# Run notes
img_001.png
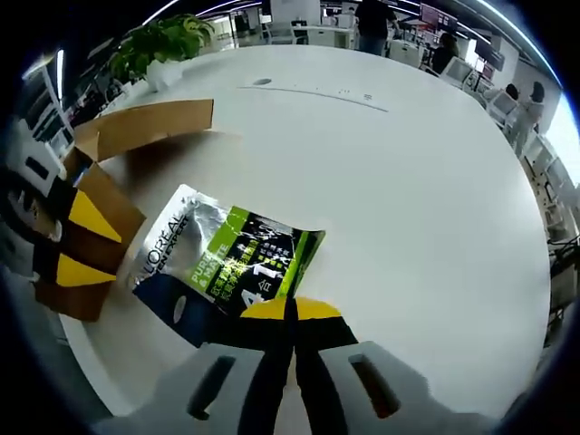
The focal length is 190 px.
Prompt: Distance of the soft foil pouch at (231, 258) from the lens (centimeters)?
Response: 14 cm

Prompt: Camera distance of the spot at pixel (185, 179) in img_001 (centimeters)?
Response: 19 cm

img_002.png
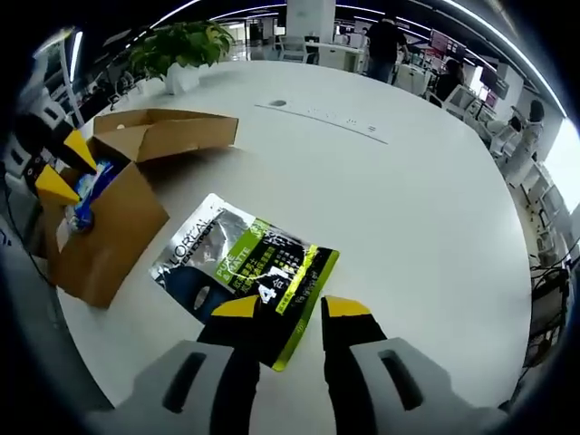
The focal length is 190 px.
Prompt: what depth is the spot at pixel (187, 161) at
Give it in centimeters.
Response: 26 cm

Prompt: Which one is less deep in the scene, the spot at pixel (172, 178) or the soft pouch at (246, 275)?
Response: the soft pouch at (246, 275)

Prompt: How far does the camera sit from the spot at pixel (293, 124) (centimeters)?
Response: 32 cm

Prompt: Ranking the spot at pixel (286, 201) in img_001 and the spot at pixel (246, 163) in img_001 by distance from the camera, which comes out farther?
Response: the spot at pixel (246, 163) in img_001

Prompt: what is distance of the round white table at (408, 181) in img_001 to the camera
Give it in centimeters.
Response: 17 cm

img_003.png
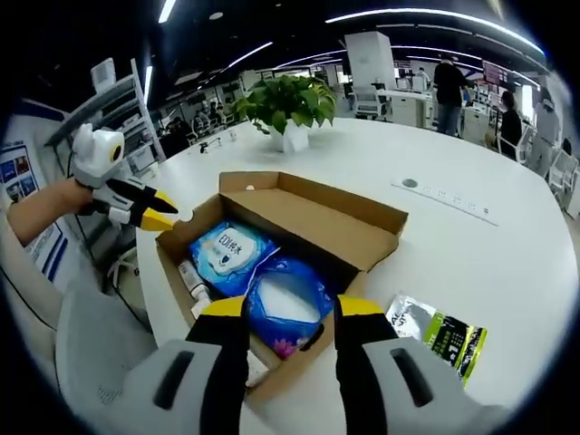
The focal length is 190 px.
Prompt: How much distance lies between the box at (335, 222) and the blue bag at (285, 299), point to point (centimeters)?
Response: 14 cm

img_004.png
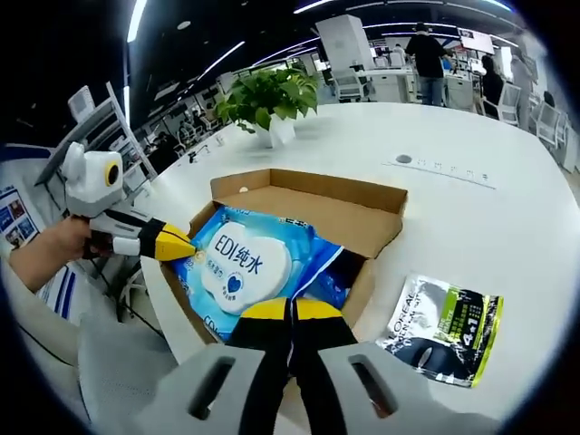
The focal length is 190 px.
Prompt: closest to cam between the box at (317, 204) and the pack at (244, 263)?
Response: the pack

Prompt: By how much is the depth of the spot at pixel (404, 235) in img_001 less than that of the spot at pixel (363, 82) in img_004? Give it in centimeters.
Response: 230 cm

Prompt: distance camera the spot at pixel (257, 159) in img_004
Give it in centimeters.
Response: 66 cm

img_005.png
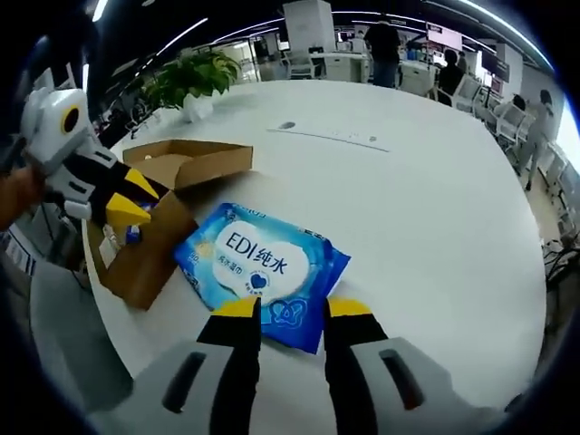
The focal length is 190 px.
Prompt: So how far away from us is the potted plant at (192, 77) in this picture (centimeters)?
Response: 48 cm

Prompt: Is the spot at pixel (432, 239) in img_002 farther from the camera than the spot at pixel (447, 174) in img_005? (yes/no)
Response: no

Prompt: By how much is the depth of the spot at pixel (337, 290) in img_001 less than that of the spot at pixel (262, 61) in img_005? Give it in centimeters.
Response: 408 cm

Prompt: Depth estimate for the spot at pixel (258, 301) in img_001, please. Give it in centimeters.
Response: 12 cm

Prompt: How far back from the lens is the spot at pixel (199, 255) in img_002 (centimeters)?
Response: 17 cm

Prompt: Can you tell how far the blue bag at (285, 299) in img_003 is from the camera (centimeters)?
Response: 20 cm

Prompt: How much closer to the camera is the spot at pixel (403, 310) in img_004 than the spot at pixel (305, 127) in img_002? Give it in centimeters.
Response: 14 cm

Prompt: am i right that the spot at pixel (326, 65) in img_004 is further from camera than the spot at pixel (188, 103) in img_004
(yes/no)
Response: no

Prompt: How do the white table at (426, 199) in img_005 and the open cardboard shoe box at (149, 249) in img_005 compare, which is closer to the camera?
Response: the open cardboard shoe box

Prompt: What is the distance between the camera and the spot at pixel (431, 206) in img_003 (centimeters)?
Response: 32 cm

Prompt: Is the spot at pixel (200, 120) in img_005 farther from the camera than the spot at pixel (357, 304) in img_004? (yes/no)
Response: yes

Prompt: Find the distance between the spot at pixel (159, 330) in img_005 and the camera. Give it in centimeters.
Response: 17 cm

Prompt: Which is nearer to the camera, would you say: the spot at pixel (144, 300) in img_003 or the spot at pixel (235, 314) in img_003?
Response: the spot at pixel (235, 314) in img_003

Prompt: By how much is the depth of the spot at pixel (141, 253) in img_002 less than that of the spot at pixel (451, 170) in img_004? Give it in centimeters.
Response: 13 cm

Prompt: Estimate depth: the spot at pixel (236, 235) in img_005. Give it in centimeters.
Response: 20 cm

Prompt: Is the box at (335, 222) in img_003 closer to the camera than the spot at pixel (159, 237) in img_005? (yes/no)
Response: no

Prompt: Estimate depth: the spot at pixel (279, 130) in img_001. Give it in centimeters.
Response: 22 cm

